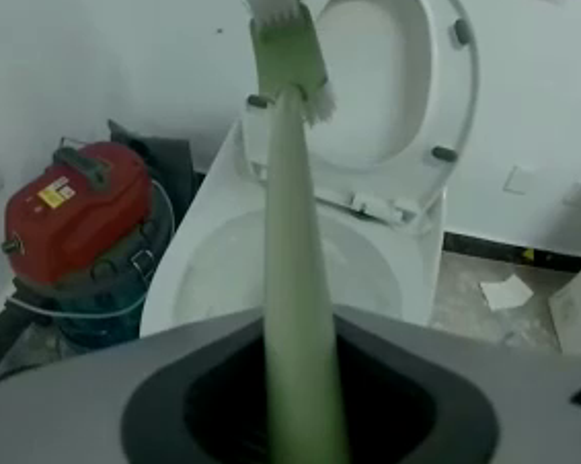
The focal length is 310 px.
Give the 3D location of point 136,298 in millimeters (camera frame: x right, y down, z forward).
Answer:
(-254, 119, 498)

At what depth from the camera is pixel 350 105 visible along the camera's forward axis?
463 millimetres

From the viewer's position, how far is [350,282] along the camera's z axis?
0.52 m

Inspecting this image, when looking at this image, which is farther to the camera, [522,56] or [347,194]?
[522,56]

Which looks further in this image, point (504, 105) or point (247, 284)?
point (504, 105)

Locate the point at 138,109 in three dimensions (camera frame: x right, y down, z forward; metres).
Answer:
(-0.490, -0.371, 0.873)

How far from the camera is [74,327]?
52.6cm

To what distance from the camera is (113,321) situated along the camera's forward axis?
514 millimetres

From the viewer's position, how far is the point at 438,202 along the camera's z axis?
0.45 m

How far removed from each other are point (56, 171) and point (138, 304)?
0.27 m

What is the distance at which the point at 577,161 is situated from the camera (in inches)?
27.44

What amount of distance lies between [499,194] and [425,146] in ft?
1.96

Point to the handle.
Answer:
[298, 247]

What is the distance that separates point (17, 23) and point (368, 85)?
2.230 feet

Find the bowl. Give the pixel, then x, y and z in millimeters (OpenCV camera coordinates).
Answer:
(218, 247), at (-115, 27, 501)

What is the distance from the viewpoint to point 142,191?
0.49 meters

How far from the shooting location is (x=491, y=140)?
2.374ft

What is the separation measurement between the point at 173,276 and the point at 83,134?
55.2cm

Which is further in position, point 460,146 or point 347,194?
point 347,194
